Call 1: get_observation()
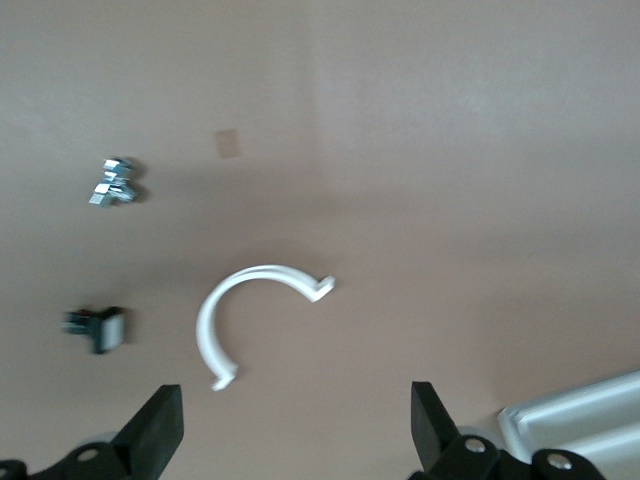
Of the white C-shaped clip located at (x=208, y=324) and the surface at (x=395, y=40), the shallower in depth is the surface at (x=395, y=40).
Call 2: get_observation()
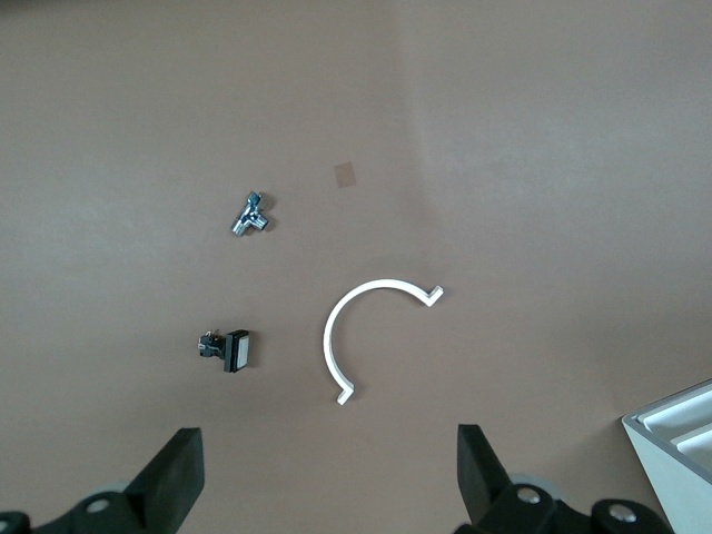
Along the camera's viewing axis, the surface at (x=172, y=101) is 55.9 cm out.
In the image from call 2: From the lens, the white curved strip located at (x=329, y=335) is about 55.8 cm away.
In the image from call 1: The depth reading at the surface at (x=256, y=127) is 41.6 cm.
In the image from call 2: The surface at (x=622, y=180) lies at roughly 54.3 cm from the camera.
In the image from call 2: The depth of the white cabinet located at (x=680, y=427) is 53.5 cm.
